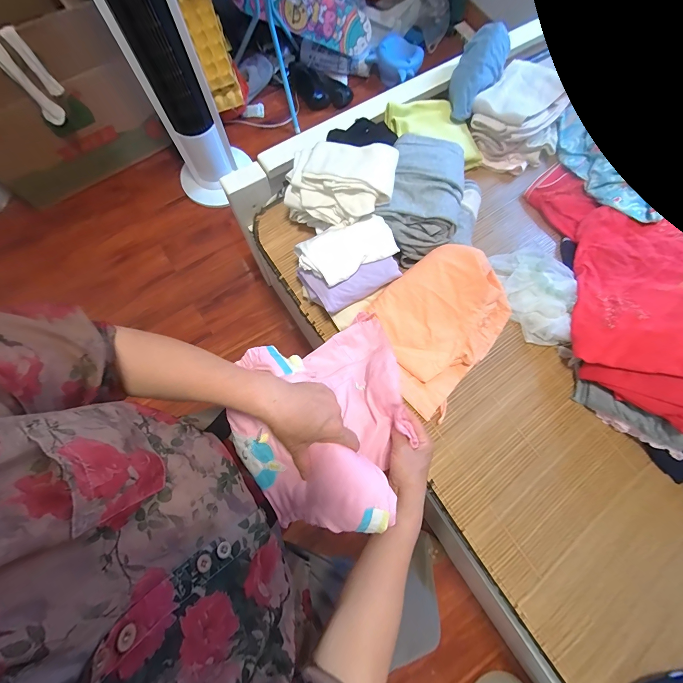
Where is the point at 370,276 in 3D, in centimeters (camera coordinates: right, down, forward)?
(6.0, -13.2, 61.2)

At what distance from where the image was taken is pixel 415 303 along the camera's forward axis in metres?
0.584

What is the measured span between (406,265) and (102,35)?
106.8cm

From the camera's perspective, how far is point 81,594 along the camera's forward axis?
177mm

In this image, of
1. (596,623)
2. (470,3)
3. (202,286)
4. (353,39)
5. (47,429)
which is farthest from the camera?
(470,3)

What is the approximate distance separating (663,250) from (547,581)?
696 millimetres

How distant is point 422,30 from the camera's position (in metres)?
1.369

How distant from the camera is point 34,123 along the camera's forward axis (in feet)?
3.112

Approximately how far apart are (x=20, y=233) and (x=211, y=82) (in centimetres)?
94.4

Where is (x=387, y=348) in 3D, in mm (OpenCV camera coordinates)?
(82, 12, 536)

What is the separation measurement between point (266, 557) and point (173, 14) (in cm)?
117.5

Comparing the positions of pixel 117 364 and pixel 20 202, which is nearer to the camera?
pixel 117 364

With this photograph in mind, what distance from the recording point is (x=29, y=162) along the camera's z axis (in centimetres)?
104.2

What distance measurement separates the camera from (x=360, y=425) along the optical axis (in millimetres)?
481

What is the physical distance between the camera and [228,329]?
1.072 metres

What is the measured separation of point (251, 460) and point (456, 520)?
391 millimetres

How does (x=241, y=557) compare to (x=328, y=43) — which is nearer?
(x=241, y=557)

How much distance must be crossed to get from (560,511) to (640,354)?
0.325 m

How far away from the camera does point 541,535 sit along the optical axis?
1.828ft

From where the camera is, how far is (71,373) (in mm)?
262

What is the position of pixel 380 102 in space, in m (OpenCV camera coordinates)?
(0.095, -0.584, 0.736)

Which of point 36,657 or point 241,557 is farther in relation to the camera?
point 241,557

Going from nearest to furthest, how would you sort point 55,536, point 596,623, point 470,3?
point 55,536 → point 596,623 → point 470,3
